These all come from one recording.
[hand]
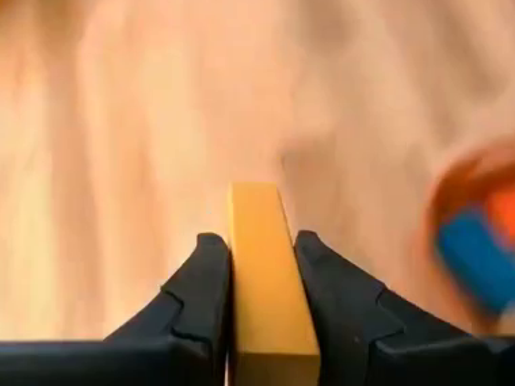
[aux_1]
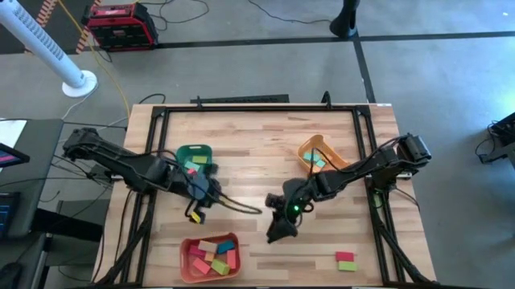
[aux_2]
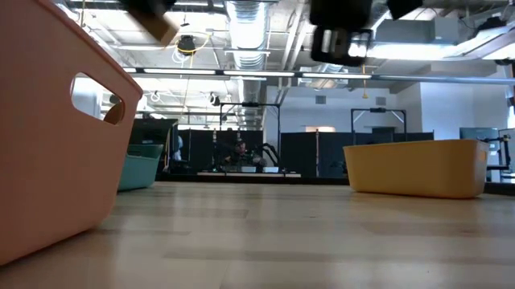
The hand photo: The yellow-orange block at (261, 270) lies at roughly 90 millimetres from the camera.
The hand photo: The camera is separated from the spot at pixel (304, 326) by 77 millimetres.
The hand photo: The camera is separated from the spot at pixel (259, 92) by 343 millimetres.
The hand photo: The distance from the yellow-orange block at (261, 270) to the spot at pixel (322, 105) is 267 millimetres.
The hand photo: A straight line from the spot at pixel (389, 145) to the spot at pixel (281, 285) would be 263 millimetres long.
